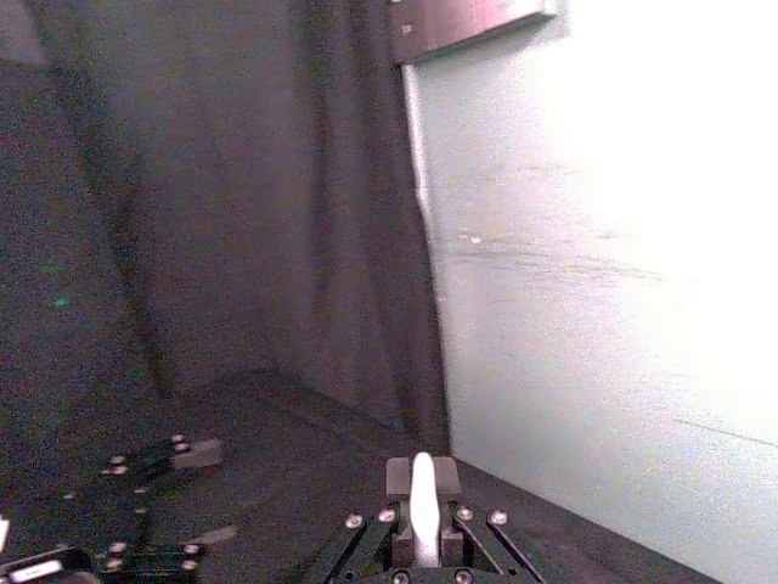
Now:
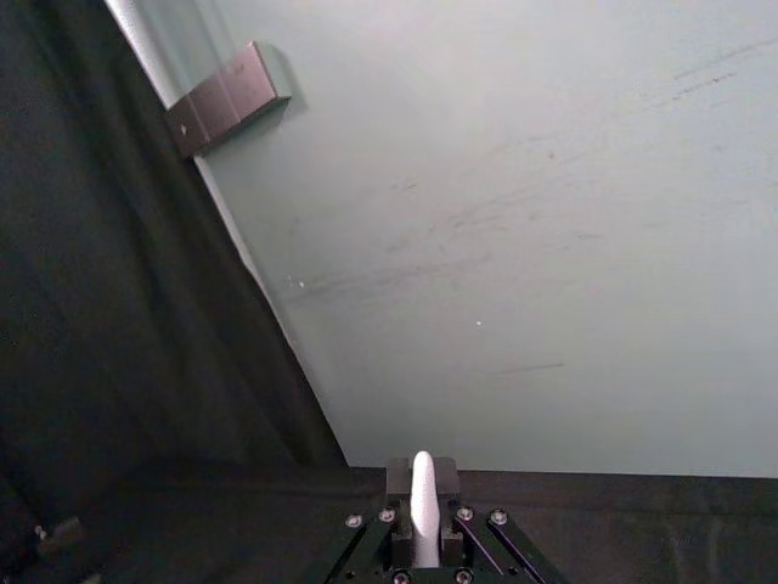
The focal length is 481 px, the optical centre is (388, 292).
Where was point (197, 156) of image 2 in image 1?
[409, 64]
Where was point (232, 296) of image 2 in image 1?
[396, 229]
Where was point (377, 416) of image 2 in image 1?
[505, 409]
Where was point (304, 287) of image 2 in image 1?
[478, 244]
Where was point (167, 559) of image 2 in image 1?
[278, 498]
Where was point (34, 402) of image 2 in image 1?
[182, 275]
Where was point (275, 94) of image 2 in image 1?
[541, 7]
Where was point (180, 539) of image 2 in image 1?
[294, 480]
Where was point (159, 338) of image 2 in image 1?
[311, 250]
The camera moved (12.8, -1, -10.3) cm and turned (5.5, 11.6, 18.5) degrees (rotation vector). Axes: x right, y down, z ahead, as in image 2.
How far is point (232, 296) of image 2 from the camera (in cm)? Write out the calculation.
In image 1: (396, 229)
Lens distortion: small
Corrected for the turn = (396, 229) rotated by (-5.5, -11.6, -18.5) degrees = (286, 291)
Disparity in x = 286 − 232 = 54 px
Pixels from centre = 286 − 388 = -102 px
Depth = (focal length × move right − pixels from centre × move ahead) ÷ disparity = (481 × 12.8 − (-102) × (-10.3)) ÷ 54 = (6156.8 − 1050.6) ÷ 54 = 5106.2 ÷ 54 = 94.6 cm
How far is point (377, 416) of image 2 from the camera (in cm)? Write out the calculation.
In image 1: (505, 409)
Lens distortion: small
Corrected for the turn = (505, 409) rotated by (-5.5, -11.6, -18.5) degrees = (446, 426)
Disparity in x = 446 − 377 = 69 px
Pixels from centre = 446 − 388 = 58 px
Depth = (focal length × move right − pixels from centre × move ahead) ÷ disparity = (481 × 12.8 − 58 × (-10.3)) ÷ 69 = (6156.8 − (-597.4)) ÷ 69 = 6754.2 ÷ 69 = 97.9 cm
